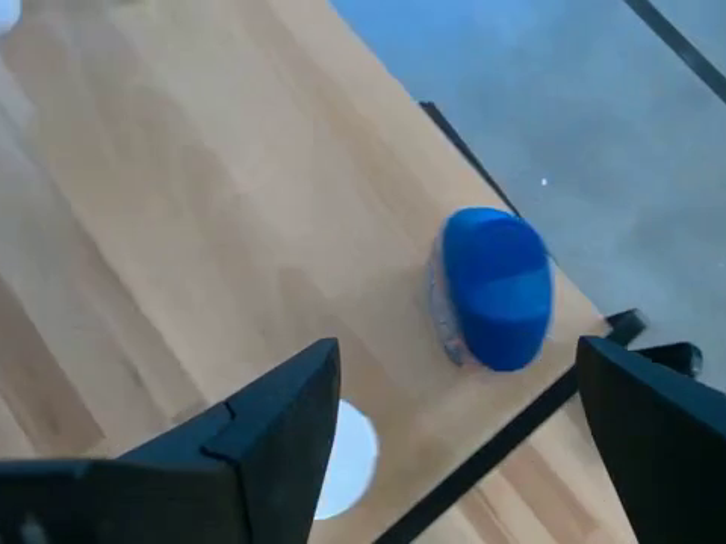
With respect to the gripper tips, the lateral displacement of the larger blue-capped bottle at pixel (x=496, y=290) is 1.8 cm right.
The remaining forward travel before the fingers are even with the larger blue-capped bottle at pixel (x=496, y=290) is 7.4 cm.
